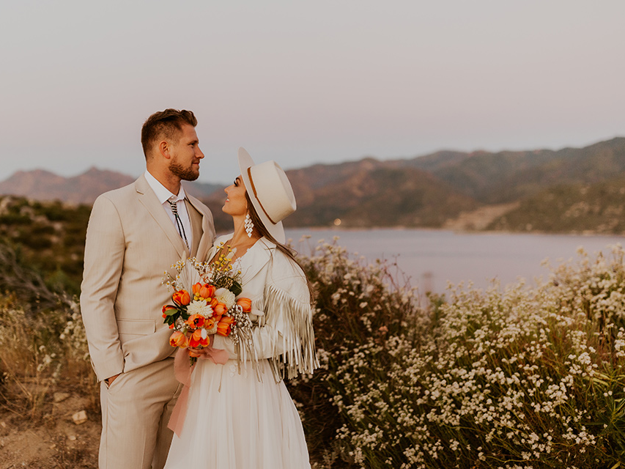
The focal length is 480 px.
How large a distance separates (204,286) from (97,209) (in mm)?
928

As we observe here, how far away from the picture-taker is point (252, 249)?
2670 millimetres

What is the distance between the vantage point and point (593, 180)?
132ft

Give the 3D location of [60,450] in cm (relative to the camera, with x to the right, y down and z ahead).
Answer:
(-211, 181, 399)

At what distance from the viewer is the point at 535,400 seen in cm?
338

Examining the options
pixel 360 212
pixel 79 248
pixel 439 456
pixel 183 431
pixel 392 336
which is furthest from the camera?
pixel 360 212

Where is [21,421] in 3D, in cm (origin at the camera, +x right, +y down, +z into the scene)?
(-263, 169, 429)

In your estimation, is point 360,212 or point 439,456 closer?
point 439,456

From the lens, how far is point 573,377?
10.8 ft

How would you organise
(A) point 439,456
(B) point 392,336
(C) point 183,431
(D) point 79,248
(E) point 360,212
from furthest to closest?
1. (E) point 360,212
2. (D) point 79,248
3. (B) point 392,336
4. (A) point 439,456
5. (C) point 183,431

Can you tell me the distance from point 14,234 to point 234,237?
81.4ft

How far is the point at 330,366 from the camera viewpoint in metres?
4.77

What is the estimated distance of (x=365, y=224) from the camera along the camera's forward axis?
42.8 meters

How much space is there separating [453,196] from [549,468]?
154 ft

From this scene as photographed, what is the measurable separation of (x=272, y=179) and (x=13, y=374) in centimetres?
377

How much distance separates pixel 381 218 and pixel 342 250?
38740 millimetres

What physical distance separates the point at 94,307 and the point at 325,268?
2803 millimetres

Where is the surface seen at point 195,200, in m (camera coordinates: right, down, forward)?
(-0.80, -0.23, 3.25)

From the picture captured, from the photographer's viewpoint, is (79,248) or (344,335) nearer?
(344,335)

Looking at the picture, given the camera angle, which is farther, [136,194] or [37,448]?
[37,448]

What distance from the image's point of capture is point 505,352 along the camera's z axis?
3677 mm

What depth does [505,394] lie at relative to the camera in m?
3.50

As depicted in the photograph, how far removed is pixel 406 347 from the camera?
4454 millimetres
